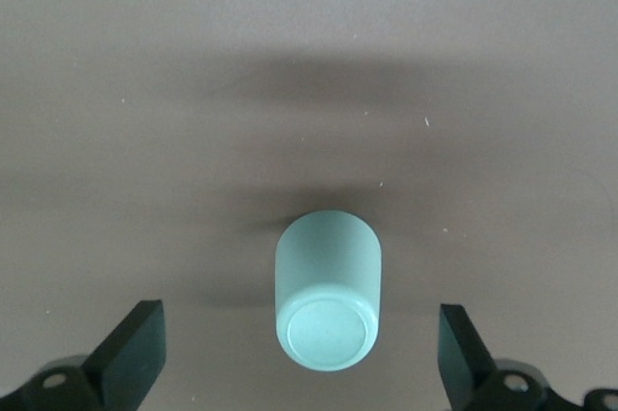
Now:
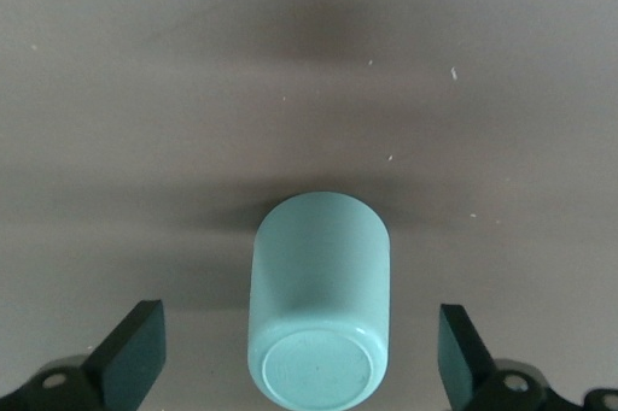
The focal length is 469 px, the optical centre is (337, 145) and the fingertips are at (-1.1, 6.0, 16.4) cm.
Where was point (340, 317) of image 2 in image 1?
[343, 292]
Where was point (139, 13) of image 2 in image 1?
[200, 77]
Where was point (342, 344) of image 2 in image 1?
[345, 311]
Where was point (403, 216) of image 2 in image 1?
[391, 230]
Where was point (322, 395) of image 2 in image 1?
[330, 354]
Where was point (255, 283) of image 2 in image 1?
[278, 274]
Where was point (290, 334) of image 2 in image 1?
[307, 304]
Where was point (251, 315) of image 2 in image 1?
[277, 296]
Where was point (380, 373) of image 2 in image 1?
[373, 335]
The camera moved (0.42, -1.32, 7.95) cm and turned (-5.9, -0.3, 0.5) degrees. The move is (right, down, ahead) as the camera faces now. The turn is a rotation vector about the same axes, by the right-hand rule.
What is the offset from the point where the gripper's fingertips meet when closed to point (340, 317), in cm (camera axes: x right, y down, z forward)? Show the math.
In image 1: (343, 292)
Lens distortion: small
Without the rotation = (343, 292) rotated by (5.9, 0.3, -0.5) degrees = (346, 240)
Disparity in y = 240 - 317 = -77 px
Pixels from centre = 240 - 145 = 95 px
Depth = (focal length × move down - pixels from centre × move ahead) / disparity = (469 × (-1.32) - 95 × 7.95) / (-77) = (-619.08 - 755.25) / (-77) = -1374.33 / (-77) = 17.8 cm
Right of the camera = (x - centre x) × depth / focal length = (340 - 337) × 17.8 / 469 = 0.1 cm
Down from the camera = (y - centre y) × depth / focal length = (317 - 145) × 17.8 / 469 = 6.5 cm
From the fingertips = (right, down, depth) - fingertips = (0.1, 6.5, 17.8) - (-1.1, 6.0, 16.4) = (1.2, 0.5, 1.4) cm
Between the fingers? maybe
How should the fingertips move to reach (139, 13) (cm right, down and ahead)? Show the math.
In image 1: (200, 77)
Lens distortion: small
Without the rotation = (200, 77) rotated by (5.9, 0.3, -0.5) degrees = (199, 28)
Disparity in x = 199 - 139 = 60 px
Pixels from centre = 199 - 337 = -138 px
Depth = (focal length × move right - pixels from centre × move ahead) / disparity = (469 × 0.42 - (-138) × 7.95) / 60 = (196.98 - (-1097.1)) / 60 = 1294.08 / 60 = 21.6 cm
Right of the camera = (x - centre x) × depth / focal length = (139 - 337) × 21.6 / 469 = -9.1 cm
Down from the camera = (y - centre y) × depth / focal length = (13 - 145) × 21.6 / 469 = -6.1 cm
From the fingertips = (right, down, depth) - fingertips = (-9.1, -6.1, 21.6) - (-1.1, 6.0, 16.4) = (-8.0, -12.1, 5.2) cm
Between the fingers? no
